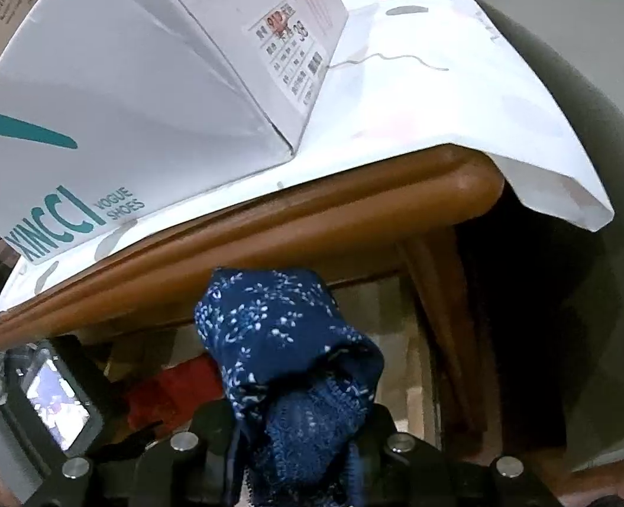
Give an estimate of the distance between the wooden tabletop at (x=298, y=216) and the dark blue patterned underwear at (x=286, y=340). 0.050 m
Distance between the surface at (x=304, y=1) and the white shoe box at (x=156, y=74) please 0.118 m
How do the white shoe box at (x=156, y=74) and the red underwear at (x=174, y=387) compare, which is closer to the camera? the white shoe box
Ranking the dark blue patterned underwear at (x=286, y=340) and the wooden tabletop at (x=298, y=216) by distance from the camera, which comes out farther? the wooden tabletop
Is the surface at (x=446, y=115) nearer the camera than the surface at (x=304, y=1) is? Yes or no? yes
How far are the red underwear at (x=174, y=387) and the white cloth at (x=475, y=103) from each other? 0.364 m
